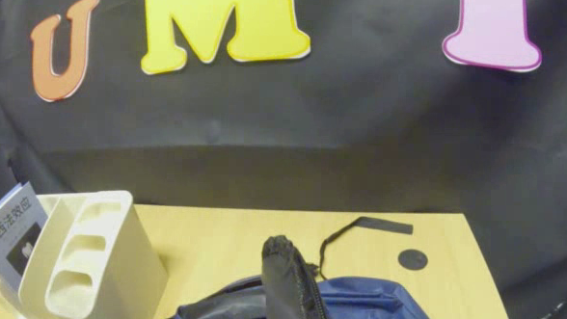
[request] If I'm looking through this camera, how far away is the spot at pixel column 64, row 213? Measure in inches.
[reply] 21.1 inches
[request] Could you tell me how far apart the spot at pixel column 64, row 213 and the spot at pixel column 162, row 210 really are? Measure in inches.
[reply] 11.7 inches
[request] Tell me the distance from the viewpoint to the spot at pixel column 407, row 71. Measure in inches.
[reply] 19.2 inches
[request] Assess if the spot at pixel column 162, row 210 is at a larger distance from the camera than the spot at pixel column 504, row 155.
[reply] yes
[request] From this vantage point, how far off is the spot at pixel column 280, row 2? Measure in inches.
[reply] 19.9 inches
